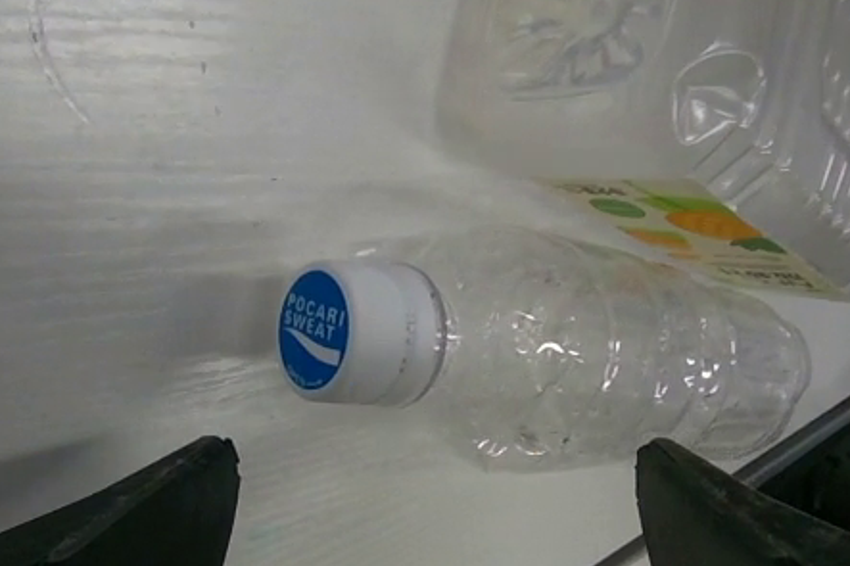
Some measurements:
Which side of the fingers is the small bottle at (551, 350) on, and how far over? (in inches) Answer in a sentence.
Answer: With respect to the gripper tips, the lateral displacement of the small bottle at (551, 350) is 1.1 inches right.
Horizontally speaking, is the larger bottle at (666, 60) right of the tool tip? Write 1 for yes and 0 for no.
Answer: 1
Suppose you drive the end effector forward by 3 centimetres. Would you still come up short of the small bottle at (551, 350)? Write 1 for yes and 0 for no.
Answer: 1
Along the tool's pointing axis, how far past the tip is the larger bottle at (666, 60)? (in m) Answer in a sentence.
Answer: The approach-axis offset between the TCP and the larger bottle at (666, 60) is 0.073 metres.
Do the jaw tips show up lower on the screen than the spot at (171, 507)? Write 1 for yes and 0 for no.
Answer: 0.
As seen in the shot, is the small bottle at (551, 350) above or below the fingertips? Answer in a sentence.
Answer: The small bottle at (551, 350) appears above the fingertips in the shot.
